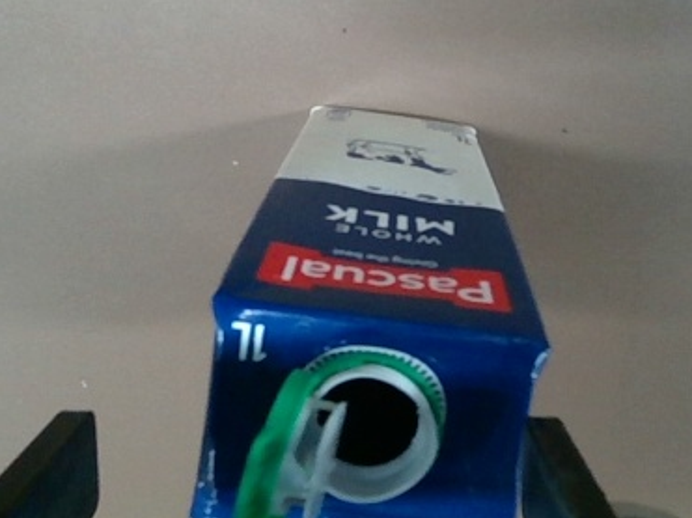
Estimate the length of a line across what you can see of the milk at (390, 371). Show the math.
Physical size ≈ 6.4 cm
Endpoints: (212, 346), (532, 392)
Size in pixels = sqrt((532 - 212)^2 + (392 - 346)^2) = 323 px
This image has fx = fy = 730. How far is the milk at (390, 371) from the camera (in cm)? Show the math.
Distance = focal length * physical size / size in pixels = 730 * 6.4 / 323 = 14.5 cm
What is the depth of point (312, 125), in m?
0.288
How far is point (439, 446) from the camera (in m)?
0.145
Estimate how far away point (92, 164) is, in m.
0.345
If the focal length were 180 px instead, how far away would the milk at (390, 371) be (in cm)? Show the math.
Distance = focal length * physical size / size in pixels = 180 * 6.4 / 323 = 3.6 cm
